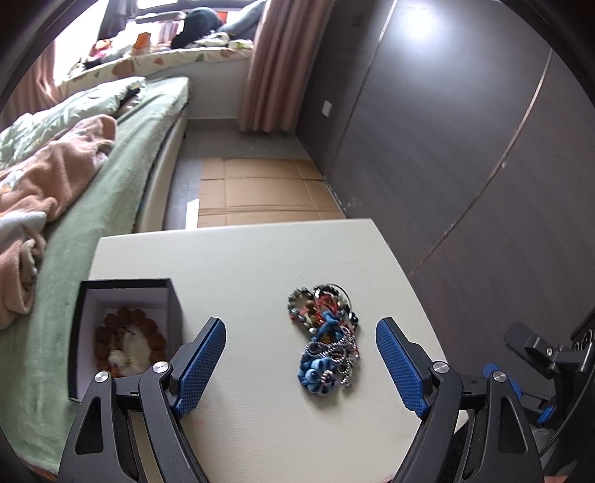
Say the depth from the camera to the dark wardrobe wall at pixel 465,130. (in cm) 43.7 cm.
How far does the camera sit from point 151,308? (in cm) 19.9 cm.
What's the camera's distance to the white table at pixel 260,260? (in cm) 28.3 cm.
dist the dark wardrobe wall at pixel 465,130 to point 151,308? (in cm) 77.9 cm.
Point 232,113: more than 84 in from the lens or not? No.
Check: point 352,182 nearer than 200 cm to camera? Yes.
